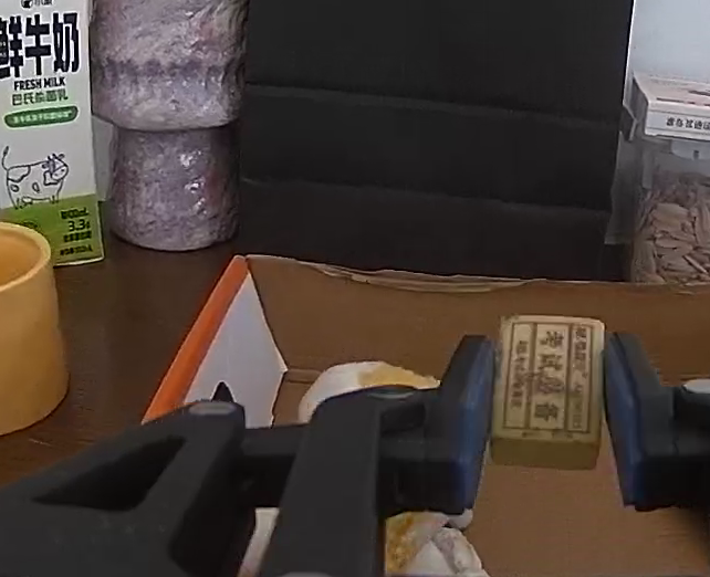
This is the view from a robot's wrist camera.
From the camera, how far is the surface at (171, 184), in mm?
591 mm

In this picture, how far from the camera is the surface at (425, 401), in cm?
11 cm

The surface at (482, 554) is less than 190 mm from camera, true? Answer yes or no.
No

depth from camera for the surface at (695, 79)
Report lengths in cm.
60 cm

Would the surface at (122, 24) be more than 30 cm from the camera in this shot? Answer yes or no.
Yes

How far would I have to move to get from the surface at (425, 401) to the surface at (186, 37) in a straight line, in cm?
48 cm

